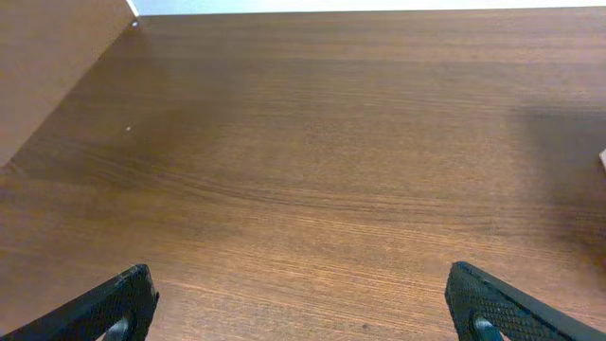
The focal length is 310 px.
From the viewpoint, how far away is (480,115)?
1.292 ft

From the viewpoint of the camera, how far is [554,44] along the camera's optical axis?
451 millimetres

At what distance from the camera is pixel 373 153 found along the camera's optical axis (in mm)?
382

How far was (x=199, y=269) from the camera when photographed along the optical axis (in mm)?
327

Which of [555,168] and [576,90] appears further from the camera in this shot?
[576,90]

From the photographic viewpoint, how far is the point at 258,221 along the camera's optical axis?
350 mm

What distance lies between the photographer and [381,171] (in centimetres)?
36.6

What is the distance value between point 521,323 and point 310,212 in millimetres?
286

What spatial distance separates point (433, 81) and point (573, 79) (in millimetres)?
179

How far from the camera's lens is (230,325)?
292mm

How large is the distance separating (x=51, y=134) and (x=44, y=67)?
118 millimetres

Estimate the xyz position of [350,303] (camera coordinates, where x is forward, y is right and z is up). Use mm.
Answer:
(289, 44, -124)

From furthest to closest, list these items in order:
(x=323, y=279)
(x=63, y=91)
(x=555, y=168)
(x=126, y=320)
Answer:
(x=63, y=91)
(x=555, y=168)
(x=323, y=279)
(x=126, y=320)

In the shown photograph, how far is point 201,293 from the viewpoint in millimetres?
312

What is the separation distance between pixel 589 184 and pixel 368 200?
23.2 cm

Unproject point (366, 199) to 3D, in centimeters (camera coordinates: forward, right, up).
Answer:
(34.8, 7.1, -3.1)

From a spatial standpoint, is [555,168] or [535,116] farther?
[535,116]

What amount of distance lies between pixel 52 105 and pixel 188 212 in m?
0.366

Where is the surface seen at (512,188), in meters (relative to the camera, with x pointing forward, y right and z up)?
(0.332, 0.227, -0.019)

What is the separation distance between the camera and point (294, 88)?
46.9cm

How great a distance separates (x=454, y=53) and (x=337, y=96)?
0.197 metres

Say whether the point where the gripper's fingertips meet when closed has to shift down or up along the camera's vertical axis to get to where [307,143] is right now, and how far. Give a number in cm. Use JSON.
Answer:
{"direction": "up", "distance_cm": 7.1}

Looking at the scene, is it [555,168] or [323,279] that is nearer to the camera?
[323,279]

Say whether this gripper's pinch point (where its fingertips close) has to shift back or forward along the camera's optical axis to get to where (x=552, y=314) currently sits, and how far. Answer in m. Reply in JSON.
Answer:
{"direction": "back", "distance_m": 0.034}

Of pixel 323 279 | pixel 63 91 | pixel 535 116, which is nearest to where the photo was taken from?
pixel 323 279

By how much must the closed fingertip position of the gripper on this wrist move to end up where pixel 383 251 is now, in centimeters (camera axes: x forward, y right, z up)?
(21.7, 8.2, -4.7)

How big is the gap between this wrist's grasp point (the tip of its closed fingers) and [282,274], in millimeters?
230
